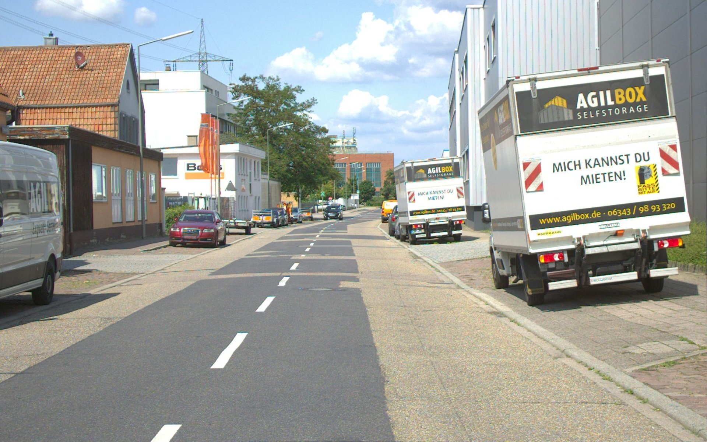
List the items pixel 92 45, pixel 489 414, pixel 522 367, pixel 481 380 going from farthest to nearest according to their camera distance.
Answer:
pixel 92 45
pixel 522 367
pixel 481 380
pixel 489 414

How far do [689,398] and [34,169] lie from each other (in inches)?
466

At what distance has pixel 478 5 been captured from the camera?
62385 mm

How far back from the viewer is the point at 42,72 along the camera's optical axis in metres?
67.7

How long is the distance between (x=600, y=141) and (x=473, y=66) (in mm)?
54852

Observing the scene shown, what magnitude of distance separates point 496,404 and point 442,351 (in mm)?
3702

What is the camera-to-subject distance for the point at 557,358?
13051 millimetres

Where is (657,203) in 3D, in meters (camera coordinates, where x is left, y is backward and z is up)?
(-4.18, -17.22, 0.18)

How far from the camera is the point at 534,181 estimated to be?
17389 millimetres

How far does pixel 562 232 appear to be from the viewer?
56.5 ft

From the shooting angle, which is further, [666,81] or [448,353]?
[666,81]

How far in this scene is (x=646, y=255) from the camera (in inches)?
712

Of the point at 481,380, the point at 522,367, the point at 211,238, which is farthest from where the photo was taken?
the point at 211,238

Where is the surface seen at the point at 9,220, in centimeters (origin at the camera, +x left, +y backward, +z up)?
(449, -1655, -4)

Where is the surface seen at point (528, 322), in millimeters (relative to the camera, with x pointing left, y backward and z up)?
(-2376, -16929, -1413)

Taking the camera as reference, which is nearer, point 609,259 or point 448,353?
point 448,353

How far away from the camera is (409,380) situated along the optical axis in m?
11.0

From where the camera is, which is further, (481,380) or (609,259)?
(609,259)

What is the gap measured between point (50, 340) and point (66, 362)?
226cm

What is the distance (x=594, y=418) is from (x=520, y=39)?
1653 inches

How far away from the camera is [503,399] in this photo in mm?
9897

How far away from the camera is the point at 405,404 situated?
31.7 ft

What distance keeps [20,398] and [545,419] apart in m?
4.22
